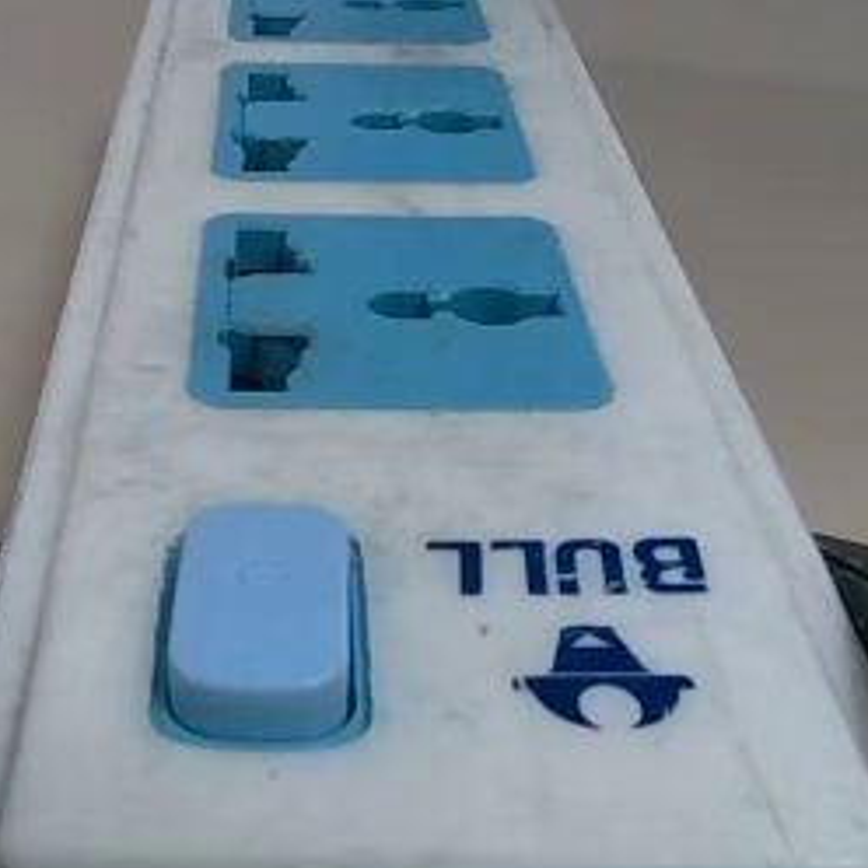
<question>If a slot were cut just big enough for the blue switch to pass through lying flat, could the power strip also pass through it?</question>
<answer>No.</answer>
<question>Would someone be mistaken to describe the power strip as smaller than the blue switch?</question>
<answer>Yes.</answer>
